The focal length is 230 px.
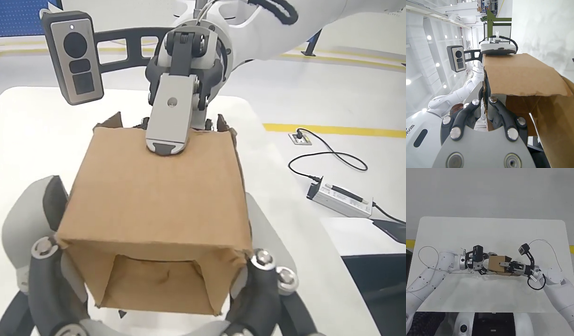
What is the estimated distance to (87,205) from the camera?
3.58 inches

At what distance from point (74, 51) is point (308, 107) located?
2.154 meters

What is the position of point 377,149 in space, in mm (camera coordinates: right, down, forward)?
(1167, -121, 1721)

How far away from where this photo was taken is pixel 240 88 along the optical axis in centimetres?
219.9

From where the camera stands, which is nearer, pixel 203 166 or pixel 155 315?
pixel 203 166

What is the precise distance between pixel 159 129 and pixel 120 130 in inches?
1.13

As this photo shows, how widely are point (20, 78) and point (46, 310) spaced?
8.508 feet

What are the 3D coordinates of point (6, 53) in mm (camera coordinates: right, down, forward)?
(-2268, -1379, 2301)

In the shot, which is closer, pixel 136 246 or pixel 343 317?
pixel 136 246

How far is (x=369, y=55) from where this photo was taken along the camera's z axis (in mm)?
3406

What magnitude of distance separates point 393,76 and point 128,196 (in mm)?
3729

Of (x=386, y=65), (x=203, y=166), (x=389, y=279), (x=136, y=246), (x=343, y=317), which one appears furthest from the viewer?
(x=386, y=65)

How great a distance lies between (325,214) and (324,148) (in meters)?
0.593

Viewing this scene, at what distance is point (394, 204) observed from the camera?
1336 mm

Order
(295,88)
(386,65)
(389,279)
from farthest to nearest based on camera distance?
(386,65) → (295,88) → (389,279)

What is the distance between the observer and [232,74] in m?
2.406

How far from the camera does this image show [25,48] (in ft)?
8.006

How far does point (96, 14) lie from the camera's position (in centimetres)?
239.9

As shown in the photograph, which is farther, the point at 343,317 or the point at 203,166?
the point at 343,317

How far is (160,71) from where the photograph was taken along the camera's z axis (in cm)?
14.9

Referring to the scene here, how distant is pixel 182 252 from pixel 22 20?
3.394 m

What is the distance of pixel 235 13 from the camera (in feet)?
0.888

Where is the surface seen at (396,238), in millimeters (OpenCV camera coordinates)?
(528, 193, 671)
